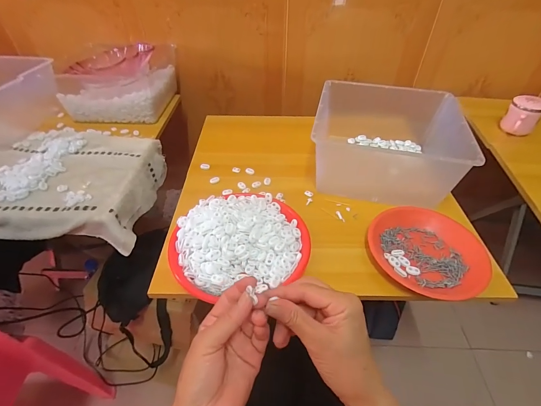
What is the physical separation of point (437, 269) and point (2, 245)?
95.6 cm

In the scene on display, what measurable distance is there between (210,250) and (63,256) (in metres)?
0.784

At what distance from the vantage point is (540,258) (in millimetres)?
1089

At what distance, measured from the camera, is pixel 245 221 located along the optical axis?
20.64 inches

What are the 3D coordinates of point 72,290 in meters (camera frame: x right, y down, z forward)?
(-0.671, 0.295, 1.000)

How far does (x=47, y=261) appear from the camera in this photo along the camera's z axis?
0.940m

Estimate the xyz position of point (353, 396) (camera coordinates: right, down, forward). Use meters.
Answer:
(0.072, 0.168, 0.256)

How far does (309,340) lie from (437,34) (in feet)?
3.220

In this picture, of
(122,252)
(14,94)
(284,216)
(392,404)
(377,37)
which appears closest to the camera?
(392,404)

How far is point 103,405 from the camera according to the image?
78.0 centimetres

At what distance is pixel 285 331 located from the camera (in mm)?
292

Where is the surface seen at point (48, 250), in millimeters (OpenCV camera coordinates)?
(-718, 152, 955)

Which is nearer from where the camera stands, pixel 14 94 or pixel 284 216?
pixel 284 216

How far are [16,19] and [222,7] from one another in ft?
2.087

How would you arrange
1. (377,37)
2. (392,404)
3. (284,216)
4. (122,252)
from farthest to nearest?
(377,37), (122,252), (284,216), (392,404)

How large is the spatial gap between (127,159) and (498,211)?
44.02 inches

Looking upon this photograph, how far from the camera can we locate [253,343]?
11.64 inches

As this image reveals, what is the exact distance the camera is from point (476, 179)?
1.038m

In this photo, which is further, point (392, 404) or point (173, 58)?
point (173, 58)

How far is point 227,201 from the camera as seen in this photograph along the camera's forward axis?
22.15 inches

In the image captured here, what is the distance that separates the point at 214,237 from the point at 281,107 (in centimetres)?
69.9

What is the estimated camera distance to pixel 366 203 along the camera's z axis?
61.4cm

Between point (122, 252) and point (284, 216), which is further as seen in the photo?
point (122, 252)
